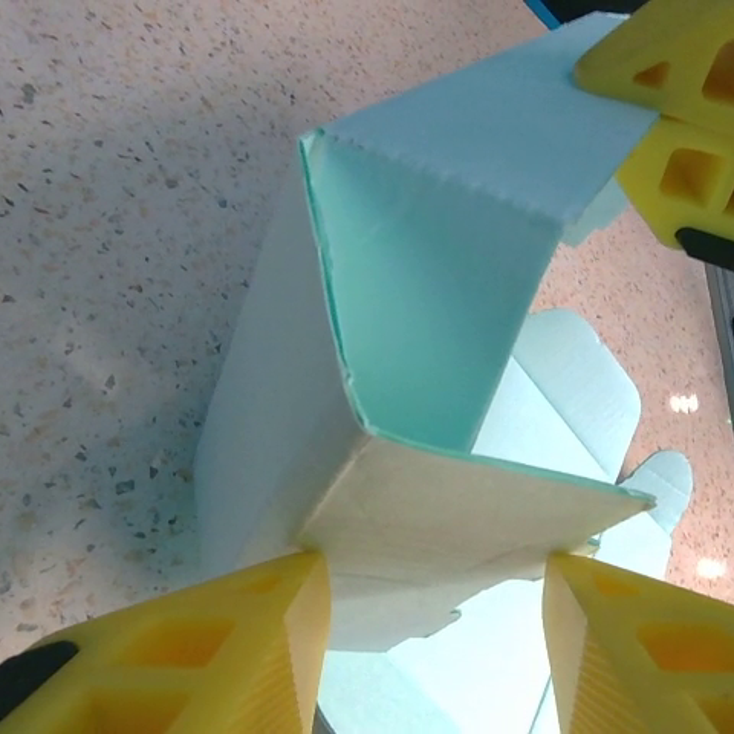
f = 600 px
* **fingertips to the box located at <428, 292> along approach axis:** 0.9 cm
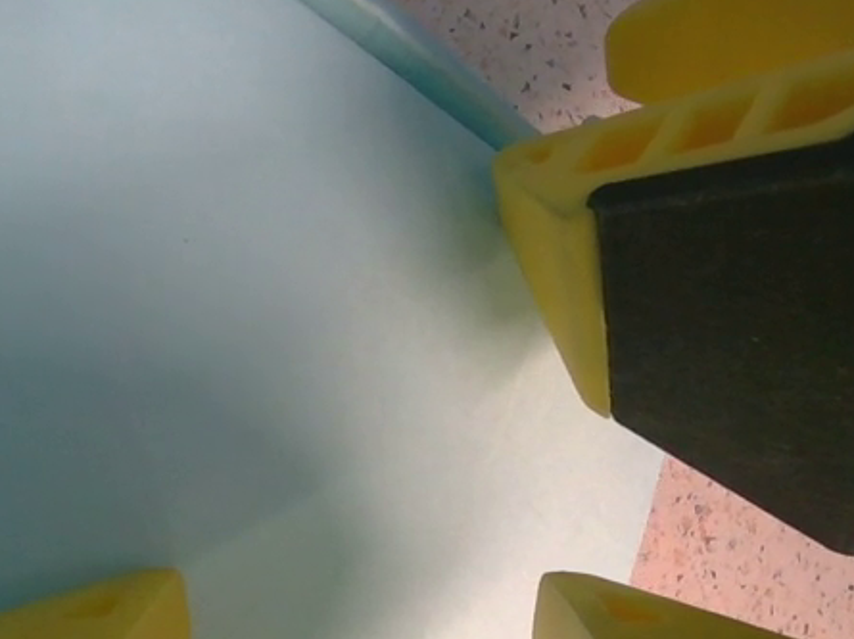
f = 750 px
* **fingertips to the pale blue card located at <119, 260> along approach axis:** 2.1 cm
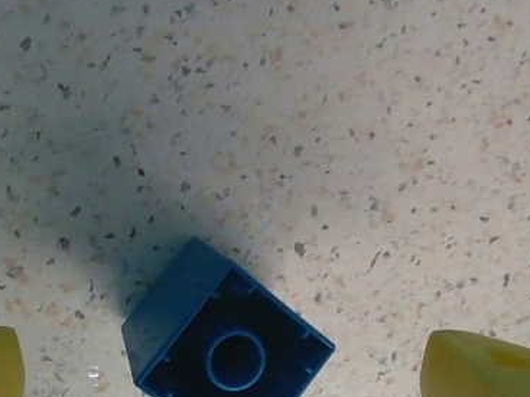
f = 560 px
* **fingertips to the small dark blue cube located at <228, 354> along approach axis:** 2.4 cm
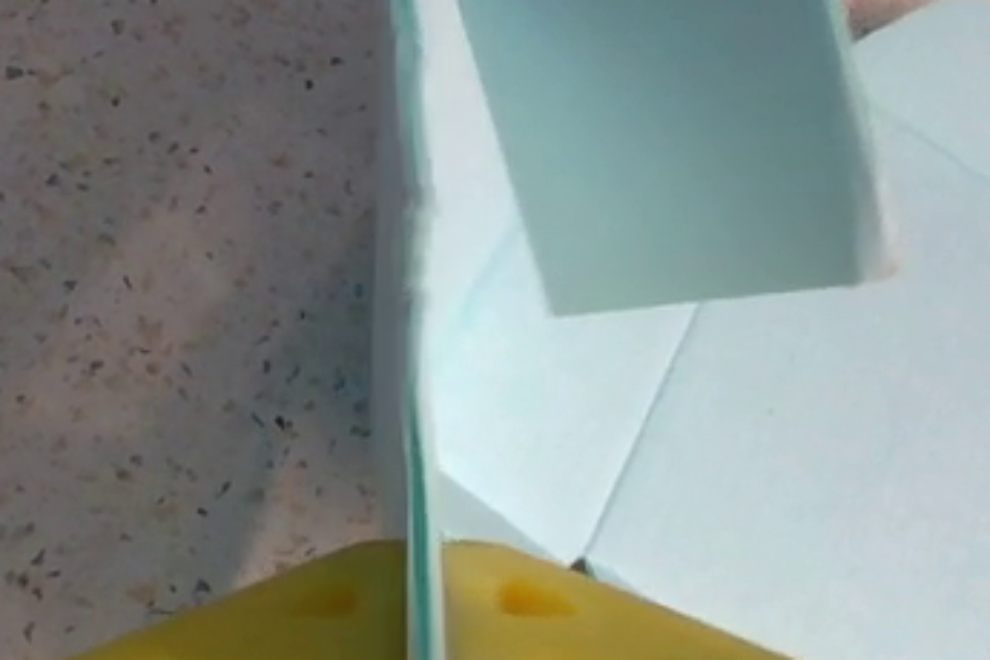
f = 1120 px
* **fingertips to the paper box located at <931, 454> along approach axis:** 10.3 cm
